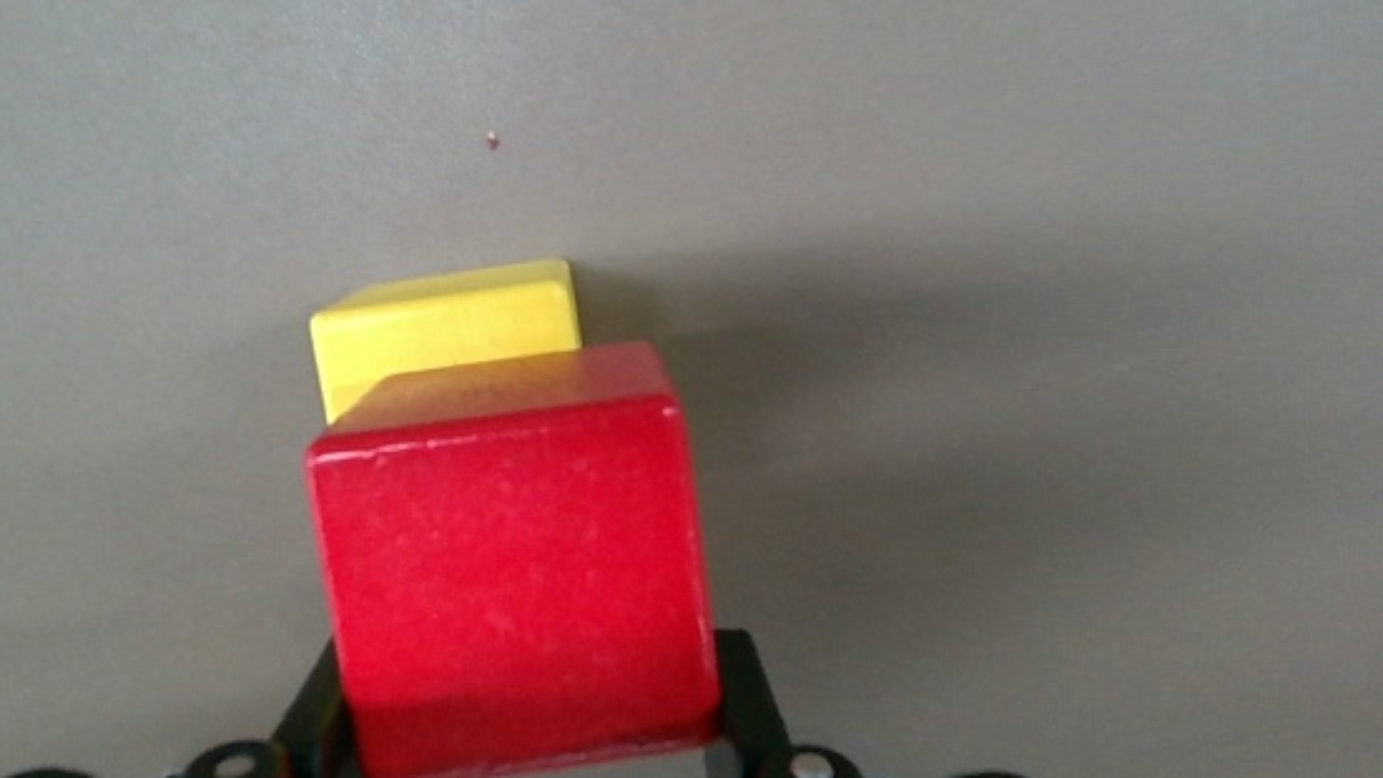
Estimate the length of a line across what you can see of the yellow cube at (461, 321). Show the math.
Physical size: about 5.6 cm
Opposite edges: (317, 365), (574, 288)
Apparent size = sqrt((574 - 317)^2 + (365 - 288)^2) = 268 px
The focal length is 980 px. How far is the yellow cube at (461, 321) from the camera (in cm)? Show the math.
Distance = focal length * physical size / apparent size = 980 * 5.6 / 268 = 20.5 cm
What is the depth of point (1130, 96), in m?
0.231
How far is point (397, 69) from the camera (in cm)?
22.5
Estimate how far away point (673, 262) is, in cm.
23.3
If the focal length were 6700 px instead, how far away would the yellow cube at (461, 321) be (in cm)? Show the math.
Distance = focal length * physical size / apparent size = 6700 * 5.6 / 268 = 140.0 cm
